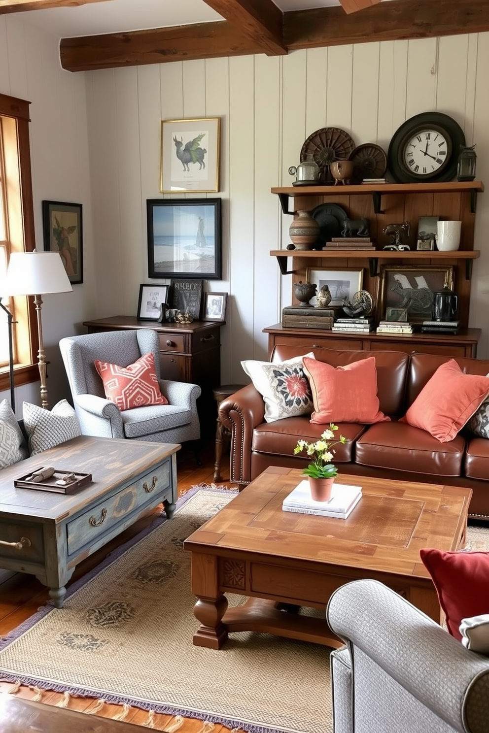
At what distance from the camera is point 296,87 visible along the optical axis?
189 inches

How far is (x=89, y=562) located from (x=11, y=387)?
1465 millimetres

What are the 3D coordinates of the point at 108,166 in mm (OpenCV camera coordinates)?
(-1060, -1564, 5395)

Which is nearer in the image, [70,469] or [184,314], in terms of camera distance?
[70,469]

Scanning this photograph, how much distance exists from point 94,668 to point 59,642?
234 millimetres

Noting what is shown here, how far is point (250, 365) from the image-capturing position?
13.5ft

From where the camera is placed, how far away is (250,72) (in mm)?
4875

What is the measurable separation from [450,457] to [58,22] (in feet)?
12.4

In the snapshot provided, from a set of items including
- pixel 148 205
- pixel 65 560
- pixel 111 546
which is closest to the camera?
pixel 65 560

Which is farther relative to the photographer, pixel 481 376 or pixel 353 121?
pixel 353 121

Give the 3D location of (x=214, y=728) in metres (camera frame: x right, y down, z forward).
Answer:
(-0.10, 1.14, 2.18)

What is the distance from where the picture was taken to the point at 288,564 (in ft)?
7.83

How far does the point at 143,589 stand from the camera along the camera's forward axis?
302 centimetres

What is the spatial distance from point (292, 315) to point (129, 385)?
3.91 feet

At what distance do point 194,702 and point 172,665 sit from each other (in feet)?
0.70

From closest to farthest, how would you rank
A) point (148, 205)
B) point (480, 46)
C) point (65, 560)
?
point (65, 560) → point (480, 46) → point (148, 205)

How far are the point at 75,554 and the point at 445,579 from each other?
1.87m

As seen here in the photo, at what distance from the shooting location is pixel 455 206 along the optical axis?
4.54 m

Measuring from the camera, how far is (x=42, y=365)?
4.25m

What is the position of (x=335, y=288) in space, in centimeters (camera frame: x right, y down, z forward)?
(65, -55, 491)

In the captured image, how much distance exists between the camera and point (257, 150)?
497 centimetres

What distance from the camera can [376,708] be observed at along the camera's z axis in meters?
1.56

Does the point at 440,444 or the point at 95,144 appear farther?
the point at 95,144
